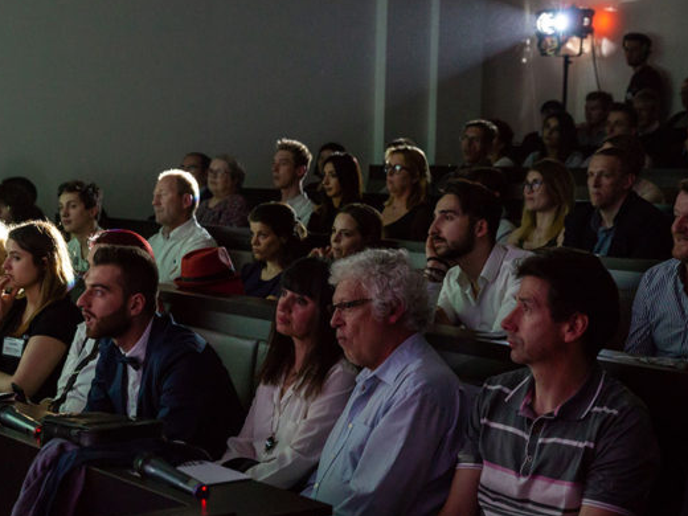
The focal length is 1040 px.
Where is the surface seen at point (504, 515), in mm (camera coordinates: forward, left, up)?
(1969, -304, -487)

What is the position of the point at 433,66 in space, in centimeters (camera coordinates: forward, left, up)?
(941, -80, 171)

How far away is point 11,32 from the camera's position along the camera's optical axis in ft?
24.3

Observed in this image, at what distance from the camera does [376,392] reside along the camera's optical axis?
231 cm

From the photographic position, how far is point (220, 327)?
3.39m

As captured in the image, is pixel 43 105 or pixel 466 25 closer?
pixel 43 105

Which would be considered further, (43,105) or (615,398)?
(43,105)

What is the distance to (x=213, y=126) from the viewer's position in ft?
27.7

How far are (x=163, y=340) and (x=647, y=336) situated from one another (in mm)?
1547

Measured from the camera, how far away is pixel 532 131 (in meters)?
9.98

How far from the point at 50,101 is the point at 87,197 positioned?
2142mm

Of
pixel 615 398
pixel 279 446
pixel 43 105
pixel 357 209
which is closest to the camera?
pixel 615 398

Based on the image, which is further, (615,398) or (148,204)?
(148,204)

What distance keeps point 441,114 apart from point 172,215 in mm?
4505

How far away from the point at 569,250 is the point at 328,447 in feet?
2.37

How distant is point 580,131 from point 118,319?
6.98m

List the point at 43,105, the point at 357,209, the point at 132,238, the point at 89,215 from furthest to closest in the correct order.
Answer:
the point at 43,105 > the point at 89,215 > the point at 357,209 > the point at 132,238

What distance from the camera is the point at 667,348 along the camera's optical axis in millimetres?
3281

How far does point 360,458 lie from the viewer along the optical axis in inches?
88.1

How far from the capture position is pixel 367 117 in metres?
9.38

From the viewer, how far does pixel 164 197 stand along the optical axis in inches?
214

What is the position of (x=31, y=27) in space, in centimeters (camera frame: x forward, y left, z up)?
(748, 226, 167)

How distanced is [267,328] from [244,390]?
242 mm
